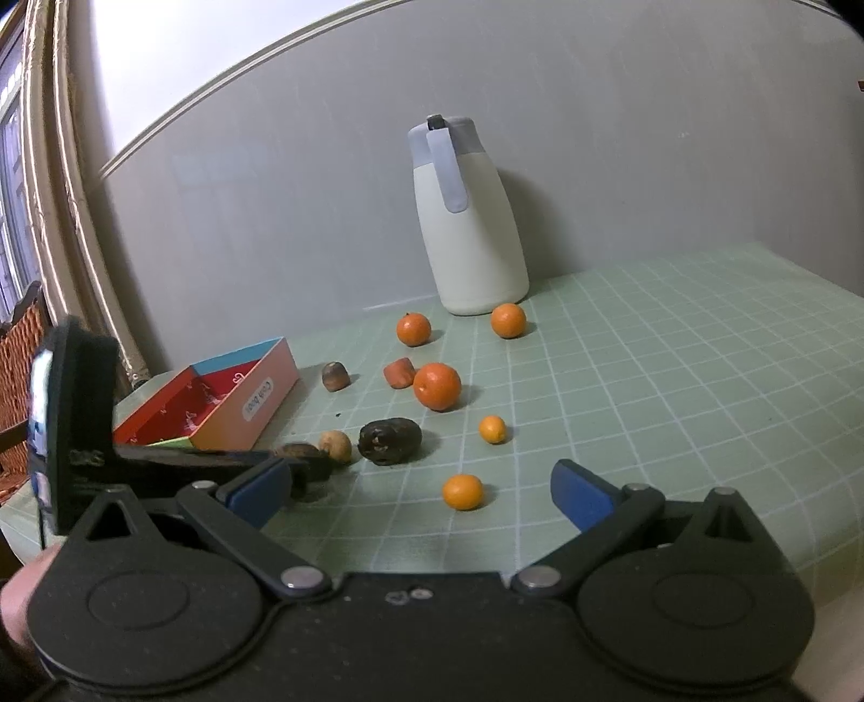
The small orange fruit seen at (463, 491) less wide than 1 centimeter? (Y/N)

N

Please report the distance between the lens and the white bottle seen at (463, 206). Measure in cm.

It's roughly 42.5 centimeters from the lens.

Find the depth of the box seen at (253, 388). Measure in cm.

The box seen at (253, 388) sits about 39.4 centimeters away.

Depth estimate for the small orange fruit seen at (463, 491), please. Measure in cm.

The depth is 21.1 centimeters.

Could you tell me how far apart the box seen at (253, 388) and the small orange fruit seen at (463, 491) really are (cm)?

Straight line: 27.4 centimeters.

